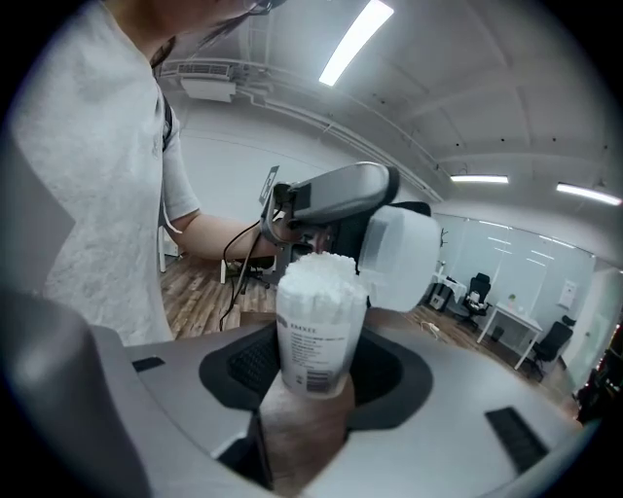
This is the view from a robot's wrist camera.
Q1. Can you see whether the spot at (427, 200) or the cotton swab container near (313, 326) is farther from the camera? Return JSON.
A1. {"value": "spot at (427, 200)"}

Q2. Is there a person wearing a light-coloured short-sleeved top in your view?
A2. Yes, a person in a light short-sleeved top is on the left.

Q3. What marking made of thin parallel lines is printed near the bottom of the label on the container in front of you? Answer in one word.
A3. Barcode

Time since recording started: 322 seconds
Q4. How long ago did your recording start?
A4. 322 seconds ago

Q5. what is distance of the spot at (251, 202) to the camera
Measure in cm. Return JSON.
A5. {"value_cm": 243}

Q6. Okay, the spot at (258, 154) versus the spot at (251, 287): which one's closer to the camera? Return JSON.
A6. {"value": "spot at (251, 287)"}

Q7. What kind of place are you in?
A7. I'm in an office-like room with desks, rolling chairs and a wood-look floor.

